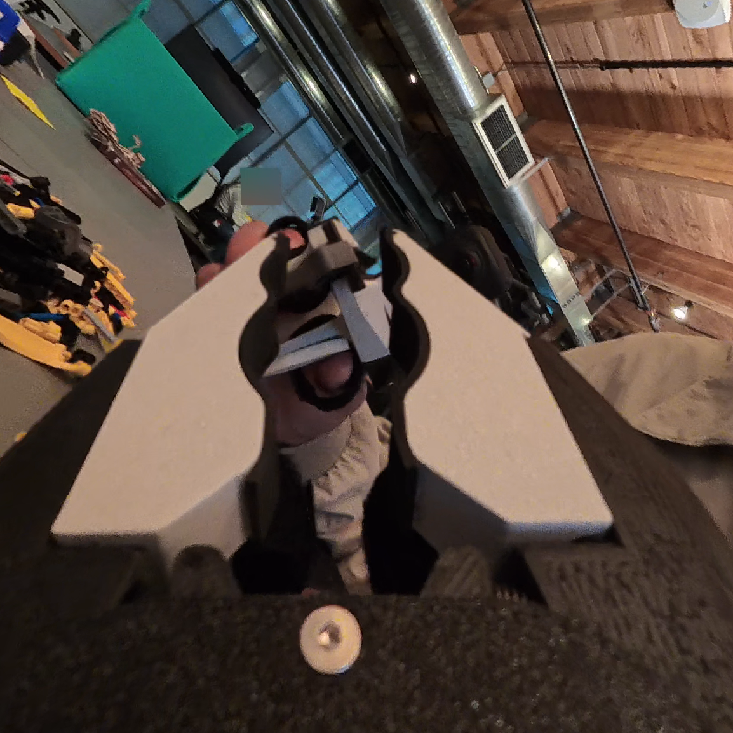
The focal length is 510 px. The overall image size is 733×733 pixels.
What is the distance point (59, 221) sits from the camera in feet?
1.06

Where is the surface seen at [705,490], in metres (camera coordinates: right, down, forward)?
(0.228, 0.078, 0.380)

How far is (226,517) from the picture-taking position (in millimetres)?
72

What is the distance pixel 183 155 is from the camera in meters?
1.27

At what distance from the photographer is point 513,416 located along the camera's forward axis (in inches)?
3.24

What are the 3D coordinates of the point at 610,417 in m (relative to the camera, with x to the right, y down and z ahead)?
(0.037, 0.007, 0.083)

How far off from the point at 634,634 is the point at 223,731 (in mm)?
42

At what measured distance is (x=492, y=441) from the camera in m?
0.08

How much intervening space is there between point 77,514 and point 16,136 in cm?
65.9

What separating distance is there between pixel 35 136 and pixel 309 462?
58.6cm

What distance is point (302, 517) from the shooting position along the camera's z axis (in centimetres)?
37.8

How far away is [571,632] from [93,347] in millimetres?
368

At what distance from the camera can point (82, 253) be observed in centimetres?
36.9

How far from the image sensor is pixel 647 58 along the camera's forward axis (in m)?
3.09

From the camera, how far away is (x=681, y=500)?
0.07 meters

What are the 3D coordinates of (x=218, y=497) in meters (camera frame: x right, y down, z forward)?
(-0.020, 0.016, 0.069)

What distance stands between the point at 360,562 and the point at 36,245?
1.090 feet
